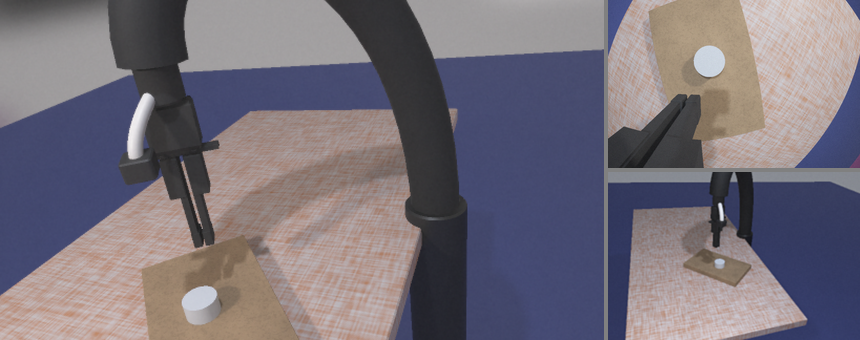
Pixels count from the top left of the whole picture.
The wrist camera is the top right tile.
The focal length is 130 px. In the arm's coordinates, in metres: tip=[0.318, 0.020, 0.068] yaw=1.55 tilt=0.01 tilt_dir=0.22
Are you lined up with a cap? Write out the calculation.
Cap: at (709, 61)
Where the gripper would land: (700, 87)
Offset right in the picture ≈ 0.016 m
Offset up in the picture ≈ 0.040 m
Picture right, in the arm's axes = (cos(yaw), sin(yaw)) = (cos(1.55), sin(1.55)) = (0.021, 1.000)
Picture up, in the arm's axes = (-sin(yaw), cos(yaw)) = (-1.000, 0.021)
Move = offset right × picture right + offset up × picture up = 0.016 × (0.021, 1.000) + 0.040 × (-1.000, 0.021) = (-0.040, 0.017) m
Target = tip + move = (0.318, 0.020) + (-0.040, 0.017) = (0.278, 0.037) m
Distance to move = √((-0.040)² + 0.017²) = 0.043 m
Lined up (within 0.02 m)? 0.043 ≥ 0.02, so no
